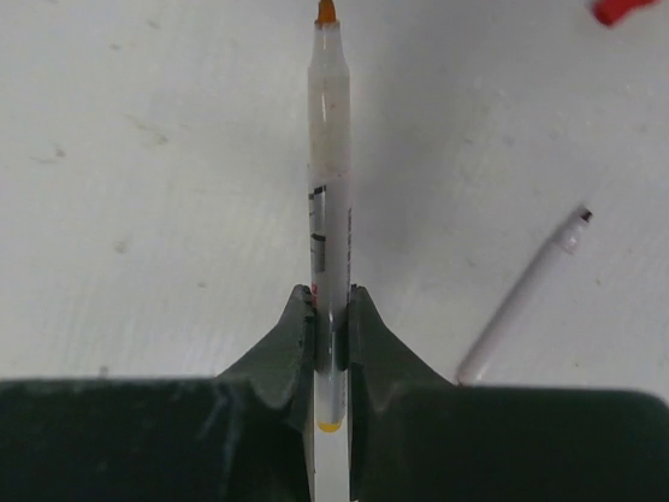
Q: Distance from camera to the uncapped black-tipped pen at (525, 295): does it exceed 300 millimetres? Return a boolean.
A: False
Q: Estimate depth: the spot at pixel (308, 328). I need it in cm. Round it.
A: Approximately 11 centimetres.
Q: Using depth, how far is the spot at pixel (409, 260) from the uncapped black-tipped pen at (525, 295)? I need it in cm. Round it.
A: Approximately 5 centimetres.
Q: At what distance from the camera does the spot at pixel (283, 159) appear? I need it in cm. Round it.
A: Approximately 17 centimetres.
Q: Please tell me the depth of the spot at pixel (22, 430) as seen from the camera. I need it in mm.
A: Approximately 33 millimetres.
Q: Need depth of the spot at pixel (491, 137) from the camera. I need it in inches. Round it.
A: Approximately 6 inches.
